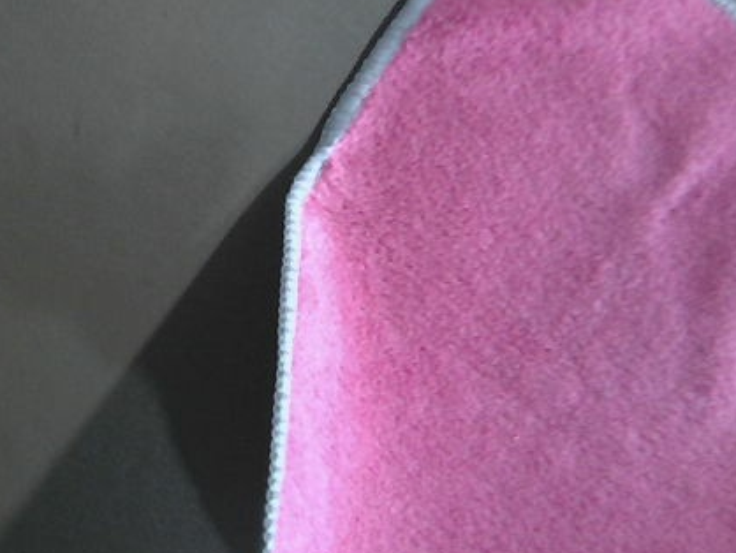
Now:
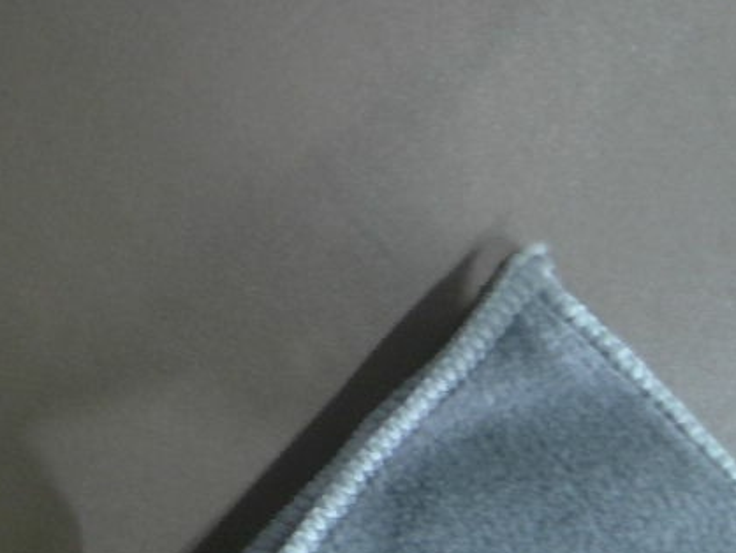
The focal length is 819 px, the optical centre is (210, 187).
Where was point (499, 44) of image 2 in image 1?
out of view
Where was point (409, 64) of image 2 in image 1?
out of view
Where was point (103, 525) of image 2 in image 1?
[242, 88]
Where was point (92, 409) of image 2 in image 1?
[219, 8]
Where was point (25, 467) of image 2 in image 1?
[182, 53]
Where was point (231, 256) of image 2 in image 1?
out of view
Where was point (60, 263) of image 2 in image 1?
out of view
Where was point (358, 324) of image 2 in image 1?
out of view
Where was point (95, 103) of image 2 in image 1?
out of view
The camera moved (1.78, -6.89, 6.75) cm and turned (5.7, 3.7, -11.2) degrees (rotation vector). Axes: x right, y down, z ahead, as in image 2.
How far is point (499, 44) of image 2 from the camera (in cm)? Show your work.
Same point in image 1: out of view, so can't triangulate
Estimated depth ≈ 17.9 cm
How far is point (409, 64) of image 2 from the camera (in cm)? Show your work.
Same point in image 1: out of view, so can't triangulate
Estimated depth ≈ 17.3 cm
